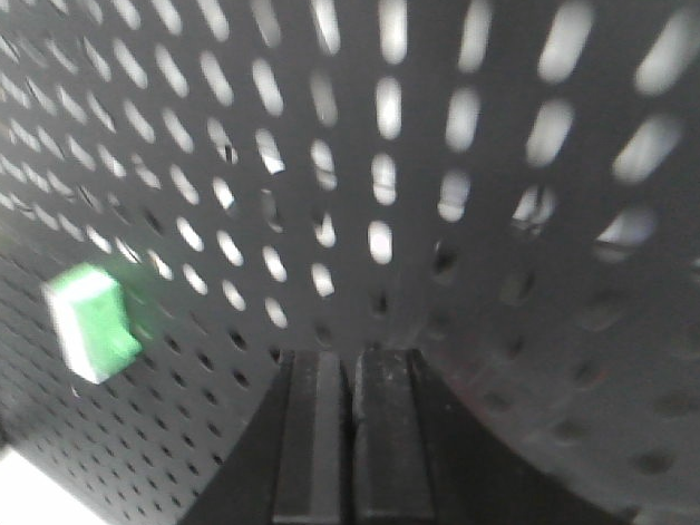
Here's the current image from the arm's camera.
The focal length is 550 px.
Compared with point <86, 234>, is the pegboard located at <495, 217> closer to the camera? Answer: Yes.
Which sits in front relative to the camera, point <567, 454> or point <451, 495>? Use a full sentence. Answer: Comparing point <567, 454> and point <451, 495>, the smaller distance from the camera belongs to point <451, 495>.
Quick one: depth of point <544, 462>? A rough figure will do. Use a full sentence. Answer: Measured from the camera, point <544, 462> is 136 millimetres away.
